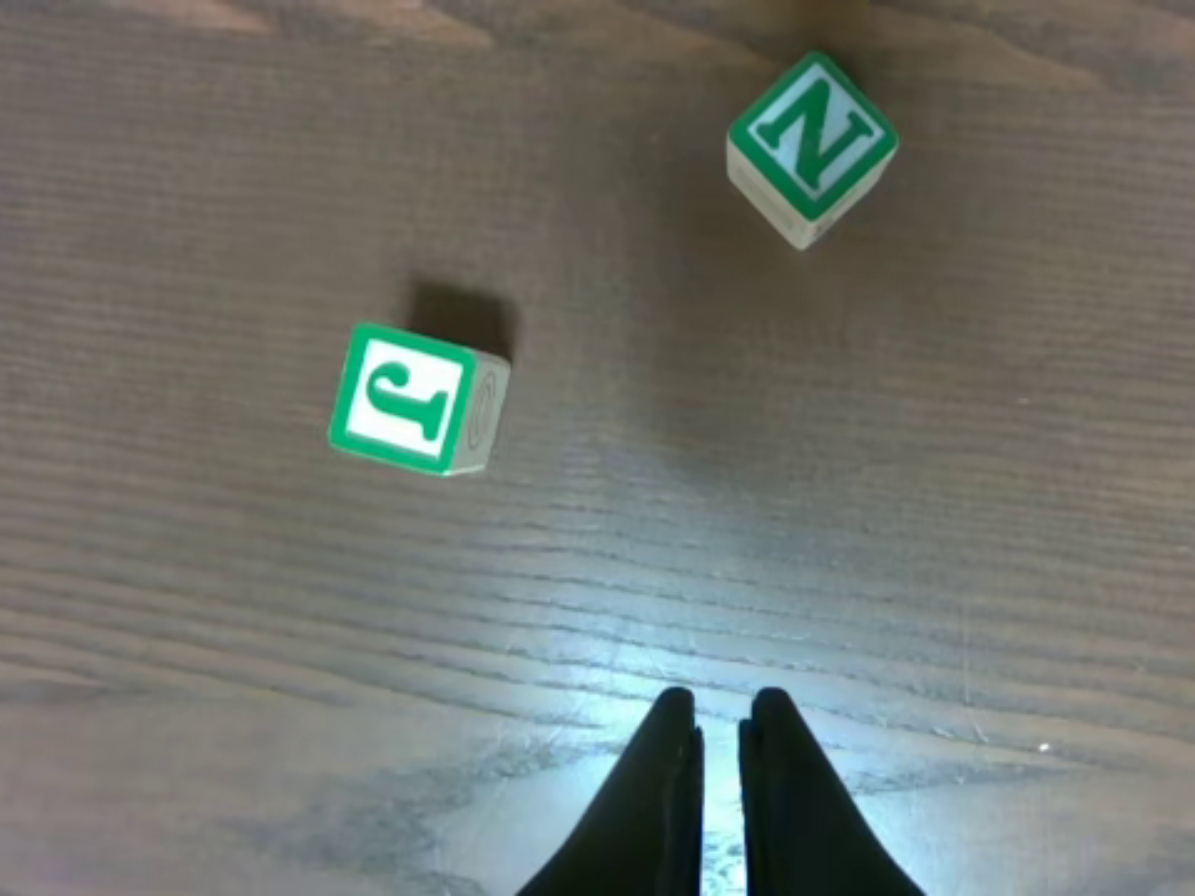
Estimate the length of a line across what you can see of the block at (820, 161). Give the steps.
Physical size ≈ 3.2 cm
Edge pixels: (759, 97), (857, 201)
Size in pixels = √((857 − 759)² + (201 − 97)²) = 143 px
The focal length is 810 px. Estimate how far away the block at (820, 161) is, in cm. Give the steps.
Distance = focal length × physical size / size in pixels = 810 × 3.2 / 143 = 18.1 cm
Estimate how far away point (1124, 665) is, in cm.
21.6
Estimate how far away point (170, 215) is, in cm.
21.7
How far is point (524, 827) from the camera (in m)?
0.22
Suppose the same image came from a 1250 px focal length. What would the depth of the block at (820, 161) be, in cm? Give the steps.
Distance = focal length × physical size / size in pixels = 1250 × 3.2 / 143 = 28.0 cm
